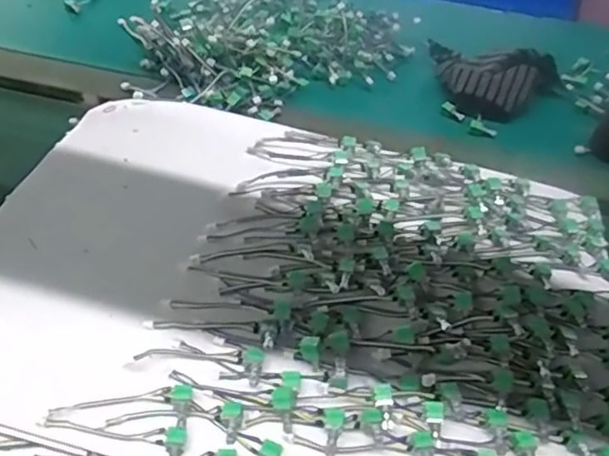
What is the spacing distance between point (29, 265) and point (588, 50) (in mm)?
713

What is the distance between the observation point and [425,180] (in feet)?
1.880

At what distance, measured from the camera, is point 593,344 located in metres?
0.475

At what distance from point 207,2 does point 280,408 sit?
637 mm

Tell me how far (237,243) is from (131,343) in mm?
116

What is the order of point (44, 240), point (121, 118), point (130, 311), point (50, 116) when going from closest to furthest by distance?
point (130, 311) → point (44, 240) → point (121, 118) → point (50, 116)

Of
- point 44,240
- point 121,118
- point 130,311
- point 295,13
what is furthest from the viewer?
point 295,13

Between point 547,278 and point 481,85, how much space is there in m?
0.275

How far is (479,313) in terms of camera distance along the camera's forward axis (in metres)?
0.465

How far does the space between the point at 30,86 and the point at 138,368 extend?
0.455 meters

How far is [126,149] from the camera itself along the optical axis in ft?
1.906

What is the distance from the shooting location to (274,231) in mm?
509

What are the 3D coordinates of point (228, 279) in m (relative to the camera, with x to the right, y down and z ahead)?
(-0.058, 0.039, 0.473)

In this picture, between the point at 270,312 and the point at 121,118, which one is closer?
the point at 270,312

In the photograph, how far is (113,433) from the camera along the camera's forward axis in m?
0.396

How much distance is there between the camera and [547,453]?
1.364ft

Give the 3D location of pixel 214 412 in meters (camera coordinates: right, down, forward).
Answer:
(-0.058, 0.119, 0.402)

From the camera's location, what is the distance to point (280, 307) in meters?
0.449

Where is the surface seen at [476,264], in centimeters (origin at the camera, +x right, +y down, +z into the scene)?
(13.9, 2.9, 50.2)

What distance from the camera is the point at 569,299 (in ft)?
1.607

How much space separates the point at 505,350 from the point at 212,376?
20.8 cm

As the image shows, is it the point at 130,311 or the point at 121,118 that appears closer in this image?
the point at 130,311

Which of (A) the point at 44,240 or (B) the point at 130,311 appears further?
(A) the point at 44,240
